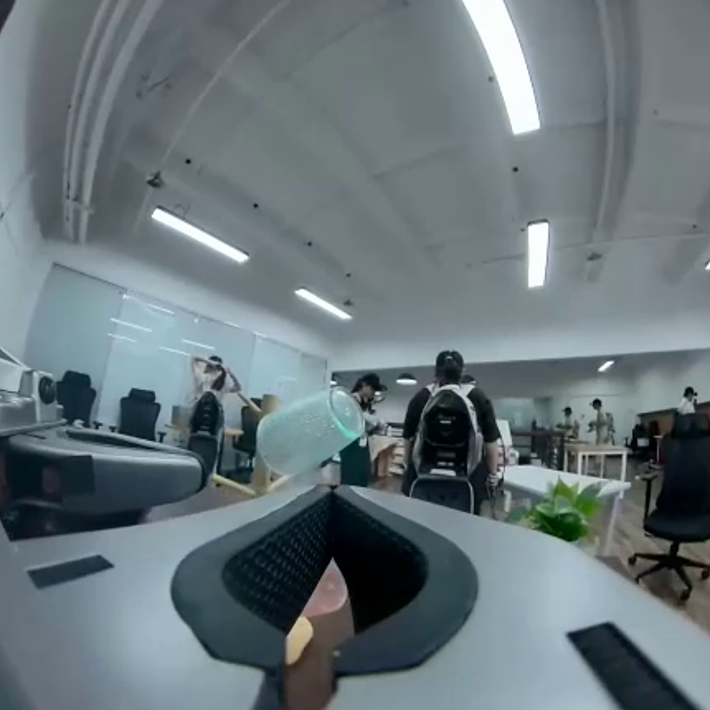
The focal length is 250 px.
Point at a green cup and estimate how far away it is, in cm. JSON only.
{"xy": [306, 428], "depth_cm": 23.0}
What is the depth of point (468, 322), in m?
4.180
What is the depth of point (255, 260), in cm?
408.8
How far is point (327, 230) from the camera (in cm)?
340.5
